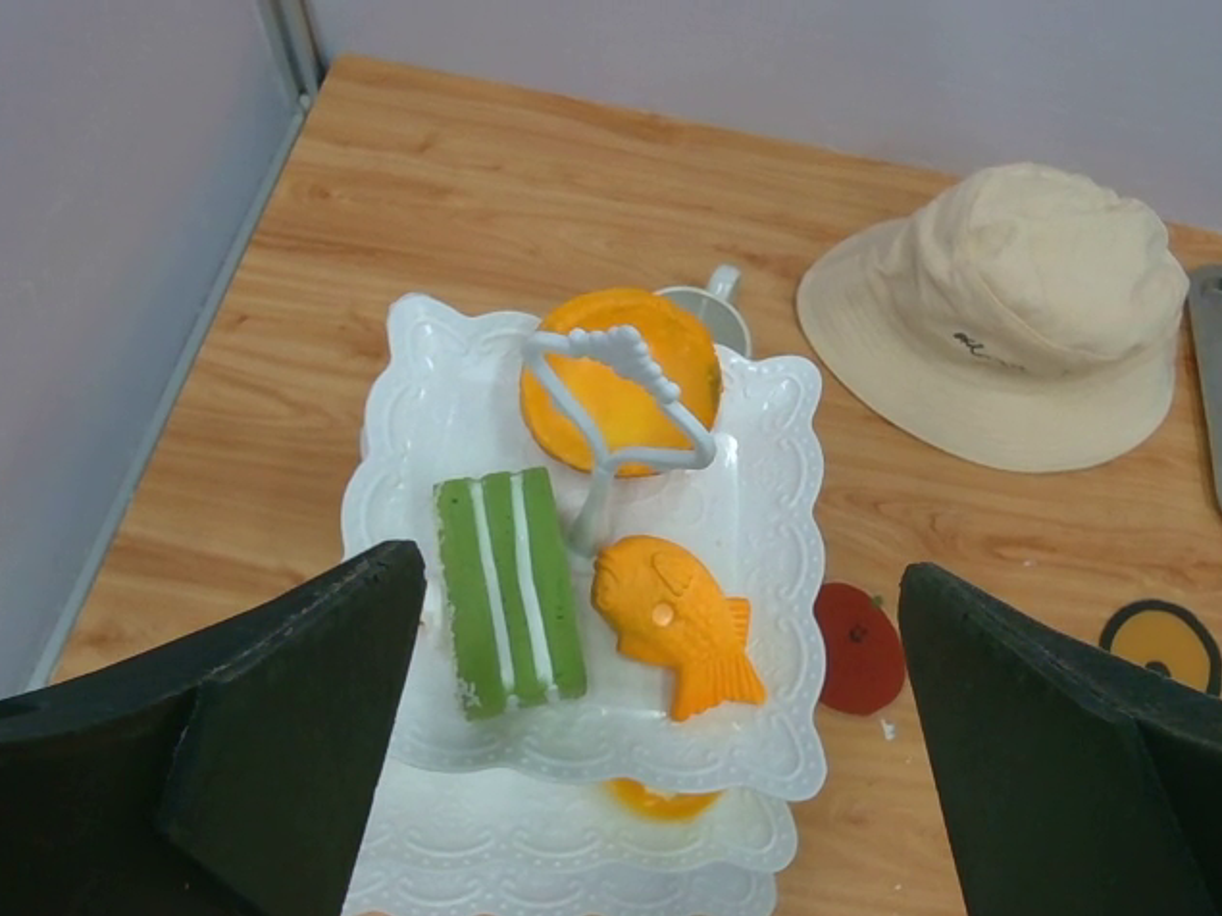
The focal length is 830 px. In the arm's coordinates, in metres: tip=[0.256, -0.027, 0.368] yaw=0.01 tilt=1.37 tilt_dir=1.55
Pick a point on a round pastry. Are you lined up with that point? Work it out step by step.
Round pastry: pixel (622, 408)
Going straight down, the gripper lands at: (617, 701)
Error right in the picture ~ -0.004 m
Error up in the picture ~ 0.076 m
Picture right, in the arm's axes = (cos(yaw), sin(yaw)) = (cos(0.01), sin(0.01)) = (1.000, 0.010)
Picture up, in the arm's axes = (-sin(yaw), cos(yaw)) = (-0.010, 1.000)
Move = error right * picture right + error up * picture up = -0.004 * (1.000, 0.010) + 0.076 * (-0.010, 1.000) = (-0.005, 0.076) m
Goal = tip + move = (0.256, -0.027) + (-0.005, 0.076) = (0.251, 0.049) m
Distance to move = sqrt((-0.005)**2 + 0.076**2) = 0.076 m
Lined up (within 0.02 m)? 0.076 >= 0.02, so no
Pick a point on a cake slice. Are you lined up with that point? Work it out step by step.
Cake slice: pixel (509, 591)
Going straight down, the gripper lands at: (617, 701)
Error right in the picture ~ -0.032 m
Error up in the picture ~ 0.022 m
Picture right, in the arm's axes = (cos(yaw), sin(yaw)) = (cos(0.01), sin(0.01)) = (1.000, 0.010)
Picture up, in the arm's axes = (-sin(yaw), cos(yaw)) = (-0.010, 1.000)
Move = error right * picture right + error up * picture up = -0.032 * (1.000, 0.010) + 0.022 * (-0.010, 1.000) = (-0.032, 0.022) m
Goal = tip + move = (0.256, -0.027) + (-0.032, 0.022) = (0.224, -0.005) m
Distance to move = sqrt((-0.032)**2 + 0.022**2) = 0.039 m
Lined up (within 0.02 m)? 0.039 >= 0.02, so no
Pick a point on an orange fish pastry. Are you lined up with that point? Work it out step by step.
Orange fish pastry: pixel (680, 624)
Going straight down, the gripper lands at: (617, 701)
Error right in the picture ~ 0.016 m
Error up in the picture ~ 0.021 m
Picture right, in the arm's axes = (cos(yaw), sin(yaw)) = (cos(0.01), sin(0.01)) = (1.000, 0.010)
Picture up, in the arm's axes = (-sin(yaw), cos(yaw)) = (-0.010, 1.000)
Move = error right * picture right + error up * picture up = 0.016 * (1.000, 0.010) + 0.021 * (-0.010, 1.000) = (0.016, 0.021) m
Goal = tip + move = (0.256, -0.027) + (0.016, 0.021) = (0.272, -0.006) m
Distance to move = sqrt(0.016**2 + 0.021**2) = 0.026 m
Lined up (within 0.02 m)? 0.026 >= 0.02, so no
